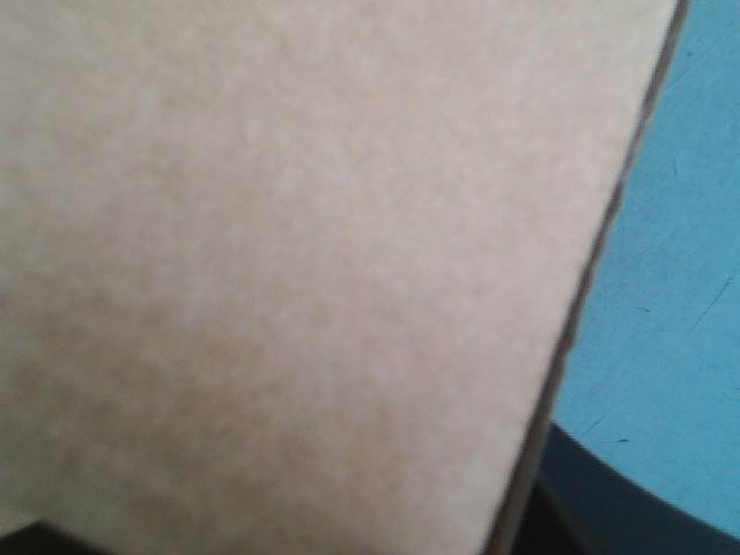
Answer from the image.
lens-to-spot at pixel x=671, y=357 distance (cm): 24.3
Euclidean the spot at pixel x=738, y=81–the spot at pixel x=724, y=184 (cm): 4.8
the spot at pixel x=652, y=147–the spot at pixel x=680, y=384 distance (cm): 10.3
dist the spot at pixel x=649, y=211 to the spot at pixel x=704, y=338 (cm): 5.8
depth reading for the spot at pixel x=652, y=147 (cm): 25.5
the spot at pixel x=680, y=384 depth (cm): 24.2
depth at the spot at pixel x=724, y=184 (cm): 25.2
